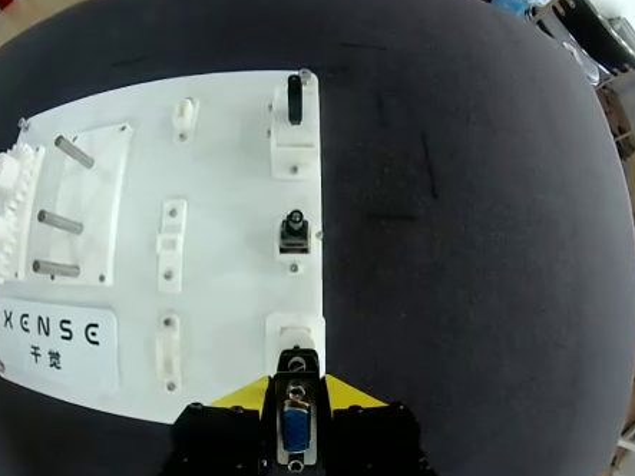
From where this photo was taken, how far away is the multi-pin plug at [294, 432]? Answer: Roughly 8.1cm
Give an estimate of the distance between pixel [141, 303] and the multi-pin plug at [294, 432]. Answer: Roughly 13.8cm
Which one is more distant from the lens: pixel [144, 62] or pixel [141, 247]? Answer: Pixel [144, 62]
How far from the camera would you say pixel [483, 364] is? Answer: Roughly 19.1cm
